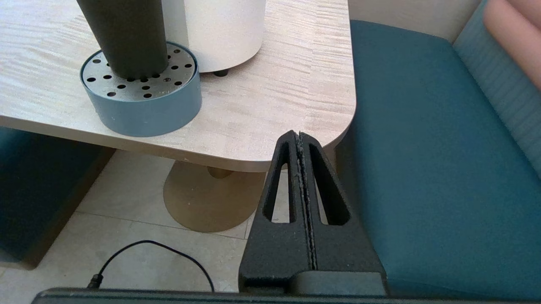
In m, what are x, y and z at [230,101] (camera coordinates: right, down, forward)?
(-0.055, -0.067, 0.352)

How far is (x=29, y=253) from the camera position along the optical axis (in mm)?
797

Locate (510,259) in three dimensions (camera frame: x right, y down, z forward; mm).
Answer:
(508, 227, 575)

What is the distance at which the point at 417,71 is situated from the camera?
1001 mm

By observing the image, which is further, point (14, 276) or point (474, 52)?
point (474, 52)

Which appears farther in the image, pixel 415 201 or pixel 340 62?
pixel 415 201

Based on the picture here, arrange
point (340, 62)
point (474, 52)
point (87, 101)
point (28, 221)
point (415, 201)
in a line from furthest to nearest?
point (474, 52)
point (28, 221)
point (415, 201)
point (340, 62)
point (87, 101)

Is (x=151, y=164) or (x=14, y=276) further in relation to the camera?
(x=151, y=164)

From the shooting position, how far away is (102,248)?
0.90 meters

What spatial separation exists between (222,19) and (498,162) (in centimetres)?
82.9

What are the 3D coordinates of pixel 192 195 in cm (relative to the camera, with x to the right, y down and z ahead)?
(-30.8, 16.2, 104.4)

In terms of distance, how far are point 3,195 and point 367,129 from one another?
0.96m

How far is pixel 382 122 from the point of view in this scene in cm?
80.6

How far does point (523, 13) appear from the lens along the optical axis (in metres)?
0.83

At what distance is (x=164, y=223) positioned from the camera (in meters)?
0.97

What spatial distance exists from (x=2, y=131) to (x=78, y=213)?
412 millimetres

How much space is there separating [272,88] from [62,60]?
11.37 inches

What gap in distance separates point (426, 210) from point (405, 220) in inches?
2.55

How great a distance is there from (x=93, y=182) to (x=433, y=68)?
136.6cm

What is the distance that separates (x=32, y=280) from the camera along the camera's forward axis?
825mm

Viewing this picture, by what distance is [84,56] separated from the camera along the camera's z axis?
37.6cm

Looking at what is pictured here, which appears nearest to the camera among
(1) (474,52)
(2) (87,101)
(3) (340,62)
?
(2) (87,101)

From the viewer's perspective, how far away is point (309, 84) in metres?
0.39
